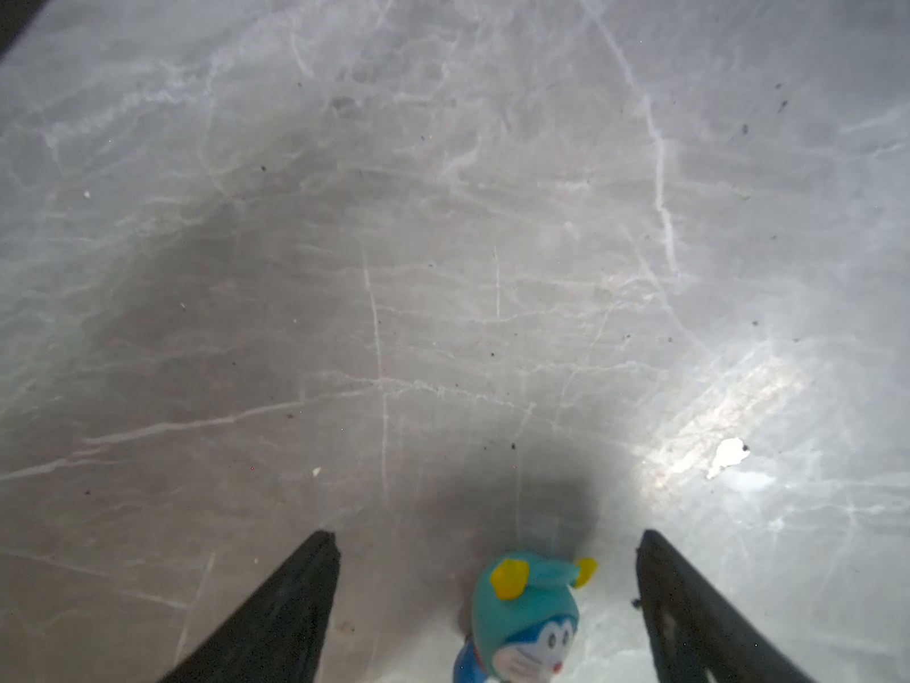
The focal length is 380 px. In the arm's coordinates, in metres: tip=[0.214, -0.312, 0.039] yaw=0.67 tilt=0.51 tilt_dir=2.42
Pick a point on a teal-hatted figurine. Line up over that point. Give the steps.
Teal-hatted figurine: at (525, 615)
Going straight down, the gripper lands at: (496, 509)
Error right in the image ≈ 0.009 m
Error up in the image ≈ -0.013 m
Image right, in the arm's axes = (cos(yaw), sin(yaw)) = (cos(0.67), sin(0.67)) = (0.784, 0.621)
Image up, in the arm's axes = (-sin(yaw), cos(yaw)) = (-0.621, 0.784)
Move = error right × image right + error up × image up = 0.009 × (0.784, 0.621) + (-0.013) × (-0.621, 0.784) = (0.015, -0.005) m
New position = tip + move = (0.214, -0.312) + (0.015, -0.005) = (0.229, -0.317) m
Distance to move = √(0.015² + (-0.005)²) = 0.016 m
Already lined up (within 0.02 m)? 0.016 < 0.02, so yes
